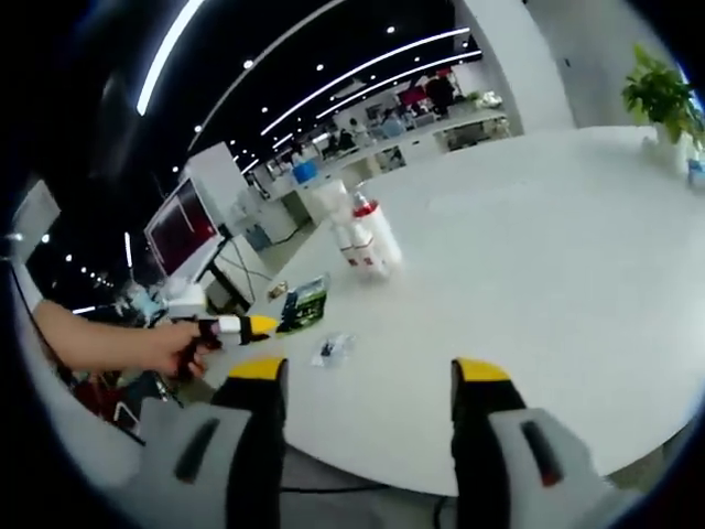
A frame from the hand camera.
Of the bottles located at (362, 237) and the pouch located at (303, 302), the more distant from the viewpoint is the pouch.
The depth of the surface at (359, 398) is 0.23 m.
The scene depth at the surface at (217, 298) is 1.80 m.
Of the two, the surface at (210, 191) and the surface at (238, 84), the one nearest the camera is the surface at (238, 84).
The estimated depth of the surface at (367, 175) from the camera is 3.18 m.
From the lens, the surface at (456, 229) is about 0.43 m away.
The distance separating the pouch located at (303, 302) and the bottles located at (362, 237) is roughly 0.20 m.
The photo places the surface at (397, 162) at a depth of 4.09 m.
